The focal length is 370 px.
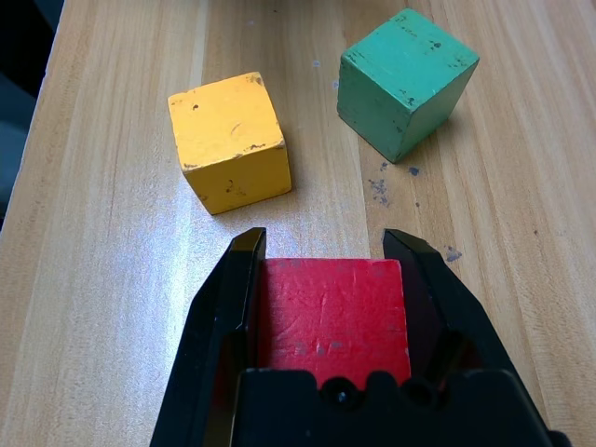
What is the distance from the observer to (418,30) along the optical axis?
0.164 m

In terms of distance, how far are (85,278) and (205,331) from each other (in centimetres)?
11.6

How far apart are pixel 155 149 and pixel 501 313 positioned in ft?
0.595

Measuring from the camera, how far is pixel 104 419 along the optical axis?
144 millimetres

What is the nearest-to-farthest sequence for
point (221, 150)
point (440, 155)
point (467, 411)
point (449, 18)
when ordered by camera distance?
point (467, 411) → point (221, 150) → point (440, 155) → point (449, 18)

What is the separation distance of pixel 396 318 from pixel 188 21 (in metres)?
0.220

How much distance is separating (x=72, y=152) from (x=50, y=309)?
0.274 feet

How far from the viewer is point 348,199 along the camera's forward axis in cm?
17.7

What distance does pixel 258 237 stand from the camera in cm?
11.7

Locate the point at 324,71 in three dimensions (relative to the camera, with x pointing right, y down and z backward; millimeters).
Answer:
(18, -87, -209)

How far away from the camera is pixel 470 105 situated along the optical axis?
7.57 inches

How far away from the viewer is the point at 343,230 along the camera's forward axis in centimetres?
17.1

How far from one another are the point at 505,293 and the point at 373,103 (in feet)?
0.326

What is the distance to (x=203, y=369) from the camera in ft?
0.236

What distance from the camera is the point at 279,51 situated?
21.6 centimetres

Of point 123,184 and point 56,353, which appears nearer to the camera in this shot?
point 56,353

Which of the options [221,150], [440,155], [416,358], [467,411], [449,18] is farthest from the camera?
[449,18]

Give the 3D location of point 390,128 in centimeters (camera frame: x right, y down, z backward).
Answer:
(4.5, -4.3, -16.7)

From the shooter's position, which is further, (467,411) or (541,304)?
(541,304)

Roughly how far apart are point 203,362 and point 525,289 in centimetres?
14.0

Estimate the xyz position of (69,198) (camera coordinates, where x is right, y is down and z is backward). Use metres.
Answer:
(-0.113, -0.012, -0.183)

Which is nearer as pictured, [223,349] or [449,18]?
[223,349]

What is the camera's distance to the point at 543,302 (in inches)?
5.90
